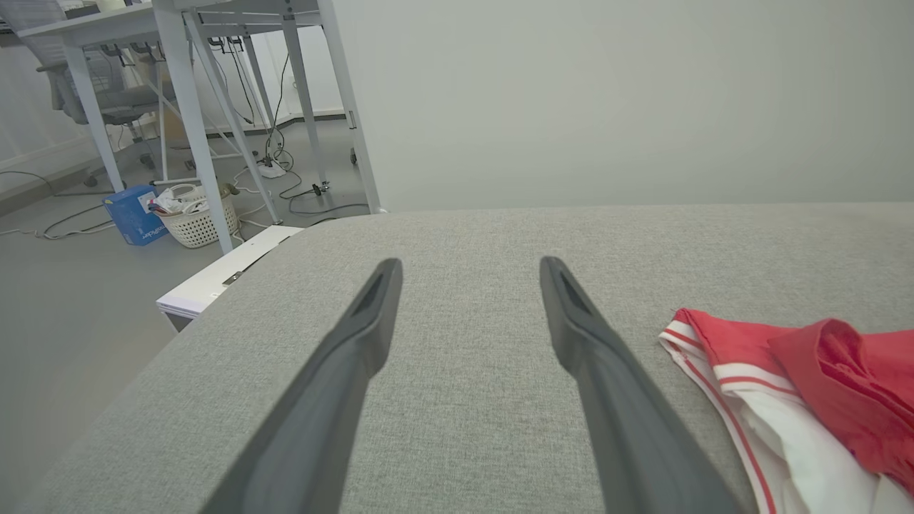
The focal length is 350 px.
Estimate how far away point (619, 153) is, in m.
0.618
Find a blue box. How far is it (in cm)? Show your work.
Pixel: (141, 227)
Edge pixels: (126, 189), (148, 243)
Span in pixels = sqrt((148 - 126)^2 + (243 - 189)^2) = 58 px
Physical span ≈ 22.7 cm
Distance from the camera = focal length * physical span / span in pixels = 350 * 22.7 / 58 = 137.0 cm
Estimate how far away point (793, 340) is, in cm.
18.9
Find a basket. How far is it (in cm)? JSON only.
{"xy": [191, 229], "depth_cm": 127.1}
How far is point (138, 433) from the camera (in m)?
0.240
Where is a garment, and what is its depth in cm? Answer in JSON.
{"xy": [807, 477], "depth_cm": 15.4}
